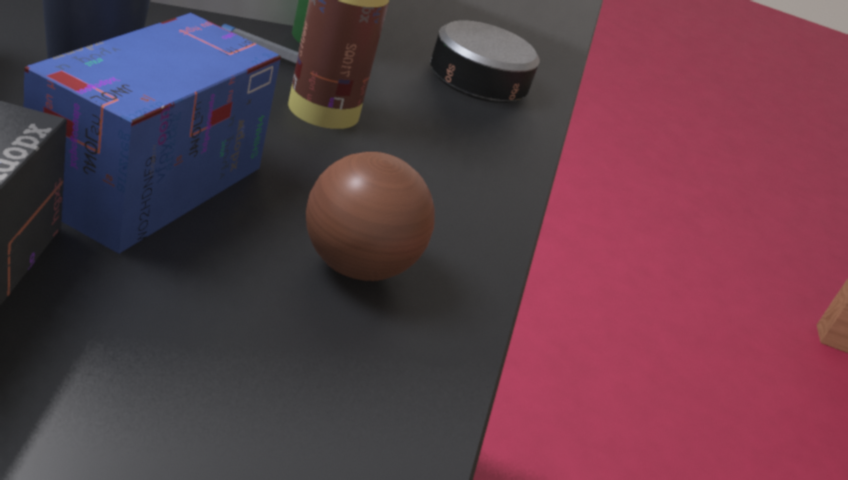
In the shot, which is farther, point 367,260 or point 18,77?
point 18,77

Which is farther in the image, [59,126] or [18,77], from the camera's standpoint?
[18,77]

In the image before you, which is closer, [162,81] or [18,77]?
[162,81]

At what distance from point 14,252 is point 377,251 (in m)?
0.16

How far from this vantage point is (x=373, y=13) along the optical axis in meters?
0.56

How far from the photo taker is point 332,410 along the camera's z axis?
391 millimetres

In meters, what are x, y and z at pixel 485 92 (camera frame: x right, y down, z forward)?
(0.048, -0.115, 0.697)

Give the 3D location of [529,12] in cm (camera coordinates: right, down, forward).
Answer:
(10.9, -23.5, 92.0)

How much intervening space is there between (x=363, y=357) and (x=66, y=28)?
0.928ft

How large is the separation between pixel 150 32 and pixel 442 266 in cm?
20.2

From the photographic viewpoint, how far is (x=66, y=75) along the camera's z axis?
16.27 inches

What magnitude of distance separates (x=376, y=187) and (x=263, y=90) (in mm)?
107

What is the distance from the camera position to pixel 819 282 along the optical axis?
92.30 inches

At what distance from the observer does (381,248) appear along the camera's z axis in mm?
435

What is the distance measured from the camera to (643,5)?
407.4cm

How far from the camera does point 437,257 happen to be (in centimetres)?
50.9

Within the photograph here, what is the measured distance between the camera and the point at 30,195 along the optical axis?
15.27 inches
